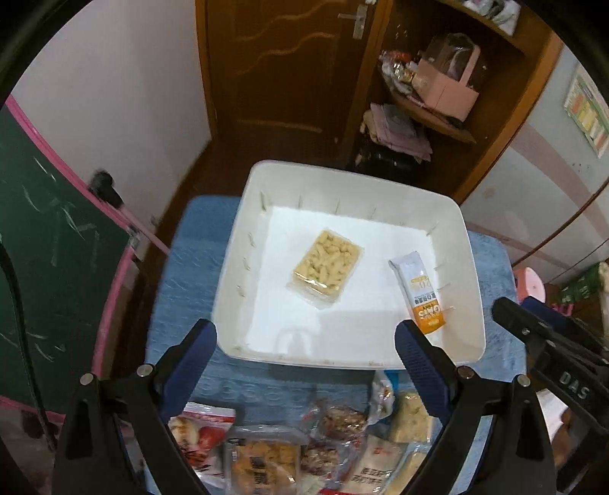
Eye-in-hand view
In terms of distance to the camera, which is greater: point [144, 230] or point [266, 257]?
point [144, 230]
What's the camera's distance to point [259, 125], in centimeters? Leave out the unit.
126.0
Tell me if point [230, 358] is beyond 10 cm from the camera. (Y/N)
Y
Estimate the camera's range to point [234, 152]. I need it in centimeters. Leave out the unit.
137.0
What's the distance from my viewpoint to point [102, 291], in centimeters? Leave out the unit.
37.4
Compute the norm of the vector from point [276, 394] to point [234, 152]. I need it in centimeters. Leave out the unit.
146.6
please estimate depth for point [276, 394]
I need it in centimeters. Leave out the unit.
24.7
